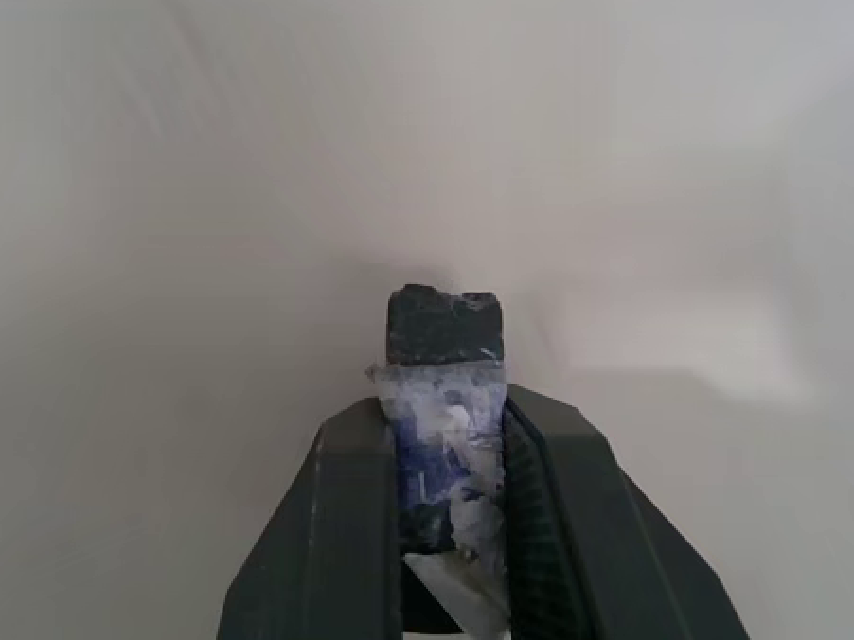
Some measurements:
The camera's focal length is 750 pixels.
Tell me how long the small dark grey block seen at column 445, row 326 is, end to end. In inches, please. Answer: It measures roughly 0.5 in.
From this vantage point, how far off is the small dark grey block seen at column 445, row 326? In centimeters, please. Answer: Roughly 9.0 cm.
